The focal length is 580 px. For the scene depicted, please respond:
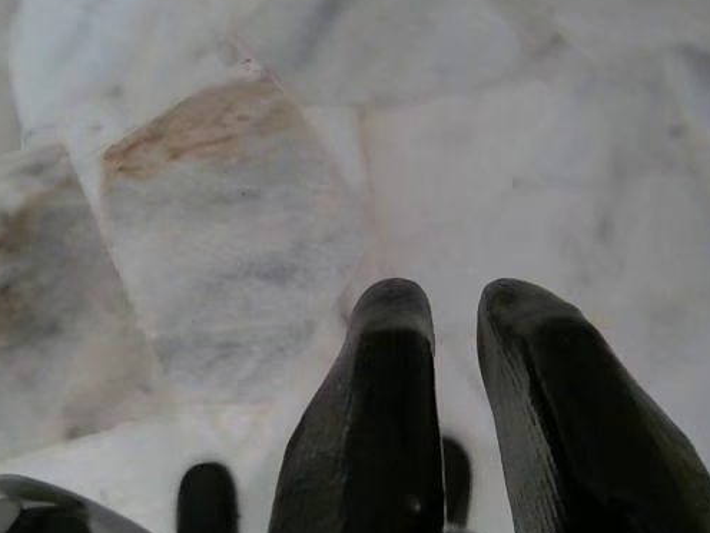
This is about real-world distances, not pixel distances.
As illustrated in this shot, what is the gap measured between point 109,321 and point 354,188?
1.184 feet

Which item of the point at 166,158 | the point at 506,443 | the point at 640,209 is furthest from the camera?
the point at 166,158

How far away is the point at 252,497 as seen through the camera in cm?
66.7

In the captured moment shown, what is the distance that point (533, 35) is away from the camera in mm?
803

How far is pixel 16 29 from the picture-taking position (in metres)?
0.922

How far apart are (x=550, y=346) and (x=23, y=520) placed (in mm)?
328

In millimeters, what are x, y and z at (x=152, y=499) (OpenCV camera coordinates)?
(-240, 275, 685)

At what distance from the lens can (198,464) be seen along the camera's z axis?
685 mm

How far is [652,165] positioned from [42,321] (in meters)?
0.816

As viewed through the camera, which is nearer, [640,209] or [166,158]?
[640,209]

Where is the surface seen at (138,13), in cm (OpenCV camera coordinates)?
(-33.7, -39.2, 89.1)

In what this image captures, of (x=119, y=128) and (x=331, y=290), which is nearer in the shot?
(x=331, y=290)

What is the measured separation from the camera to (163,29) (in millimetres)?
875

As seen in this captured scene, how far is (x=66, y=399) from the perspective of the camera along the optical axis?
0.734m

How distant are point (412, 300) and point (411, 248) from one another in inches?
24.87

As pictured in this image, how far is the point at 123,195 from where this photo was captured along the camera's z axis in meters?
0.805

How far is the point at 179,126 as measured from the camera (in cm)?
82.2

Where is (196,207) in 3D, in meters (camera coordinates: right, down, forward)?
(-0.214, -0.080, 0.778)

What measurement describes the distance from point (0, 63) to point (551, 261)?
2.900ft

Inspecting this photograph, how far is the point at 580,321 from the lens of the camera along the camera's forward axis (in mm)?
77

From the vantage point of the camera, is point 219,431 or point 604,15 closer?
point 219,431

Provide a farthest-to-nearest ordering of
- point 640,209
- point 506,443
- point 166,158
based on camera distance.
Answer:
point 166,158
point 640,209
point 506,443

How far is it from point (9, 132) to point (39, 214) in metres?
0.158
